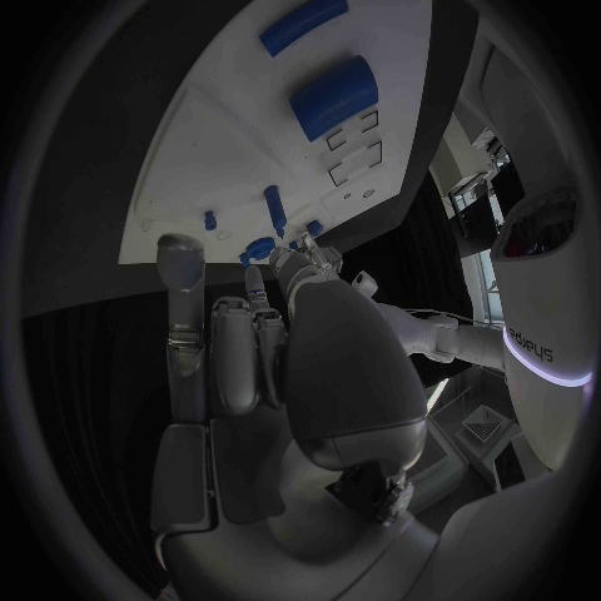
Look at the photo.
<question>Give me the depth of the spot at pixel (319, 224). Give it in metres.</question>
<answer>The camera is 0.323 m from the spot at pixel (319, 224).</answer>
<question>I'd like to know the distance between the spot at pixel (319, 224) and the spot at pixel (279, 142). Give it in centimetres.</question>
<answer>I'd say 20.2 cm.</answer>
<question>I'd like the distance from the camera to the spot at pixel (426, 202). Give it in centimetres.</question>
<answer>I'd estimate 109.1 cm.</answer>
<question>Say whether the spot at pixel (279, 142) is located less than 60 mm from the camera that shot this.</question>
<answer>Nope.</answer>
